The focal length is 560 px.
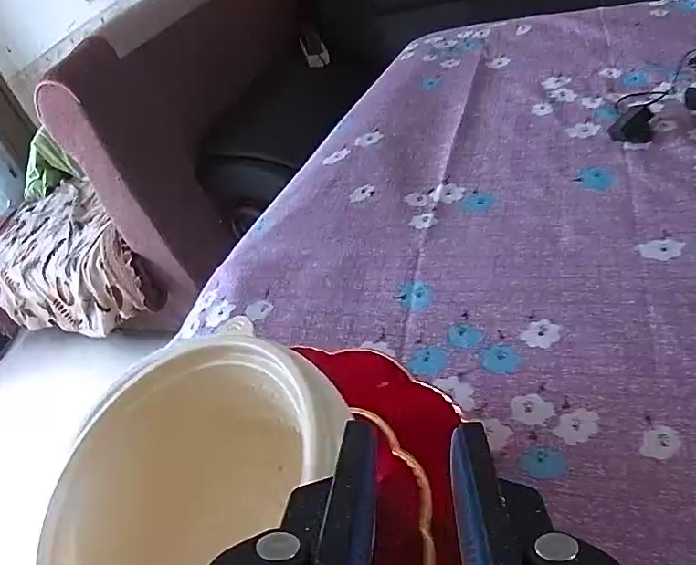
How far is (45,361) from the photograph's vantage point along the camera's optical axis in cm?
208.4

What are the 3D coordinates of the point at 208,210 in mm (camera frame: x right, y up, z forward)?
(-374, 192, 1464)

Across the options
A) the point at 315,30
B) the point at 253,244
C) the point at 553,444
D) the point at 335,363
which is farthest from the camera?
the point at 315,30

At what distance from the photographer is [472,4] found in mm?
1300

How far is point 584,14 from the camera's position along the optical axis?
1.775 ft

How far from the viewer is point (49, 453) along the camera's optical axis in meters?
1.65

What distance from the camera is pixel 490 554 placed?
2.89 inches

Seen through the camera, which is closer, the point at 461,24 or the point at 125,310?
the point at 461,24

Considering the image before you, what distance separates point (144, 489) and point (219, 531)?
4.5cm

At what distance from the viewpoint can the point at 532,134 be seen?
0.42m

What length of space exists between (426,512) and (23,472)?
192.2cm

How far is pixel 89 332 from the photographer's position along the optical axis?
1.87 meters

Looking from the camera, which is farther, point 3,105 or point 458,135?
point 3,105

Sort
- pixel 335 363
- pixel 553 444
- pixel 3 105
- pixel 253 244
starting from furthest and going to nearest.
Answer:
1. pixel 3 105
2. pixel 253 244
3. pixel 335 363
4. pixel 553 444

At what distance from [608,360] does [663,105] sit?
9.78 inches

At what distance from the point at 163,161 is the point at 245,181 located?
8.52 inches

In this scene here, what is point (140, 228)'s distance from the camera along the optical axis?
1.37 meters

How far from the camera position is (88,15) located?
7.252ft

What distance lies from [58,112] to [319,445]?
127.0cm

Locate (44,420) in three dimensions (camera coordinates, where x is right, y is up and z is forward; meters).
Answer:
(-1.116, -0.489, 1.788)

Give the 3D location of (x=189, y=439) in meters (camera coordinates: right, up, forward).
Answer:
(-0.070, -0.067, 0.231)

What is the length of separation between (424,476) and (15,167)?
332.3 cm

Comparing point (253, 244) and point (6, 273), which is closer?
point (253, 244)
